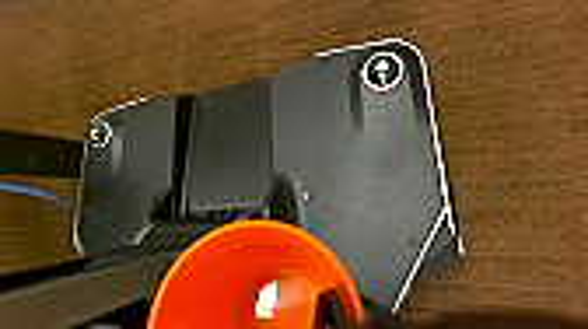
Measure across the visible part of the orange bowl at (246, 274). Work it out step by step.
Actual span ≈ 7.6 cm
Edge pixels: (166, 274), (348, 274)
Apparent span = 348 − 166 = 182 px
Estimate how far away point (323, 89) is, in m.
0.47
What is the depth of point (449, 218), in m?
0.38
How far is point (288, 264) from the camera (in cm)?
16.2
